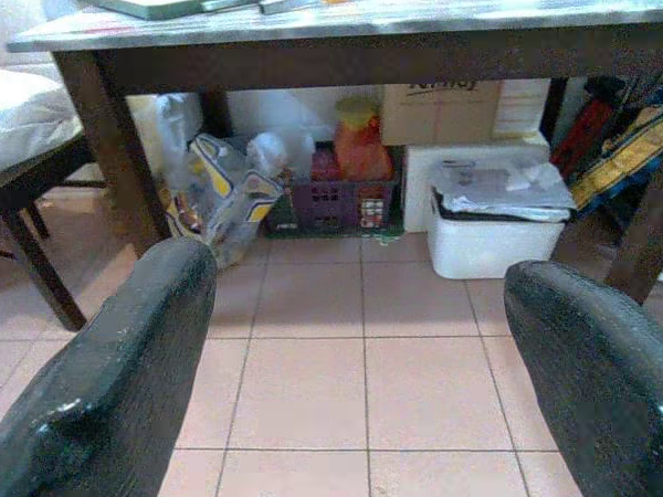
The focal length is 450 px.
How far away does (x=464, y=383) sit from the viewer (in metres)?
0.948

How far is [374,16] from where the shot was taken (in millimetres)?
608

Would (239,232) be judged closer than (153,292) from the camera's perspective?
No

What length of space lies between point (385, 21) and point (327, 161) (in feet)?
2.212

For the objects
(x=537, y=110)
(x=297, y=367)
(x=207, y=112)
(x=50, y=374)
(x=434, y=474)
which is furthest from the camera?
(x=207, y=112)

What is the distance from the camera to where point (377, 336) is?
1.052 metres

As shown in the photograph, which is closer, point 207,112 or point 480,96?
point 480,96

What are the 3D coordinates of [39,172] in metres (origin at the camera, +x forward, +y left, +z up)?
(0.958, 0.620, 0.161)

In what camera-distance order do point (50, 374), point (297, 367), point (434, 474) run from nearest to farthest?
1. point (50, 374)
2. point (434, 474)
3. point (297, 367)

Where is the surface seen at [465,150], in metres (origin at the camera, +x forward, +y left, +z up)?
(1.166, -0.347, 0.253)

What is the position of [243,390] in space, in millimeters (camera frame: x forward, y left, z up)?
(964, 186, -300)

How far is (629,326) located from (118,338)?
0.076 metres

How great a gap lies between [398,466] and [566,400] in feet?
2.742

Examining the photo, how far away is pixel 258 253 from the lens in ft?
4.269

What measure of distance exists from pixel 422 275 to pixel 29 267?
3.029 feet

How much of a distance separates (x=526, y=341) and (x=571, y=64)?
688 mm

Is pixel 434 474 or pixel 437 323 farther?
pixel 437 323

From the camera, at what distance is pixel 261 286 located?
1.194 m

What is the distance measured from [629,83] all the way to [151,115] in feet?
4.178

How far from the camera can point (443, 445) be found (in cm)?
84.9

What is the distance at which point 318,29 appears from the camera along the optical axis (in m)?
0.596

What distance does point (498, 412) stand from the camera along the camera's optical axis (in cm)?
89.4

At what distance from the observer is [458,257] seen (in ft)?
3.690
